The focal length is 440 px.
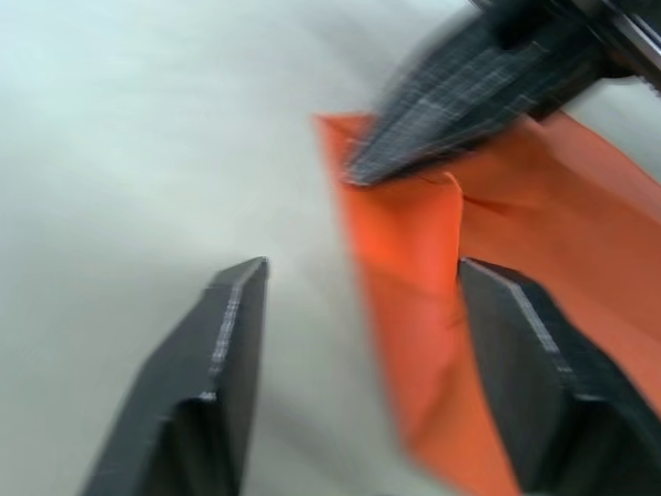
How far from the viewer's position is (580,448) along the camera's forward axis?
0.063 metres

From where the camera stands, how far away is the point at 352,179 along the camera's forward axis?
13.0 centimetres

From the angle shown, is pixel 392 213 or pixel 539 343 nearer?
pixel 539 343

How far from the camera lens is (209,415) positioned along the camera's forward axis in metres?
0.061

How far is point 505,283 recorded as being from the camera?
0.260ft

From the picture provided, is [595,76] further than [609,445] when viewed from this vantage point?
Yes

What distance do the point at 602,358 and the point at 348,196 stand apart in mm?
92

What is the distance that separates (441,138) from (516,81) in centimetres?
2.5

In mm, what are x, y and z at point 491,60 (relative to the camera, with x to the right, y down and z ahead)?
(44, -51, 118)

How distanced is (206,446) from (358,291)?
7.4 cm

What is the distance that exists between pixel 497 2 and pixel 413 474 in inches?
4.82

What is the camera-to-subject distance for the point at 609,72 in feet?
0.398

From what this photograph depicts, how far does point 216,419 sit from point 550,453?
1.96 inches

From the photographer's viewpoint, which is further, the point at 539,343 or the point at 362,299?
the point at 362,299

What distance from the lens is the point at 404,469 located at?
0.320 ft

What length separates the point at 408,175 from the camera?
0.128m

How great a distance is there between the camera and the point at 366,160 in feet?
0.416

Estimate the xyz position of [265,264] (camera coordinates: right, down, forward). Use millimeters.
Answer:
(-14, 4, 93)

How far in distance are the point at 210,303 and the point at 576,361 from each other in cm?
5.8

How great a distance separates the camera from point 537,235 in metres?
0.147

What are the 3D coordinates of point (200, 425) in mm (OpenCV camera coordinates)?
(-18, 25, 61)
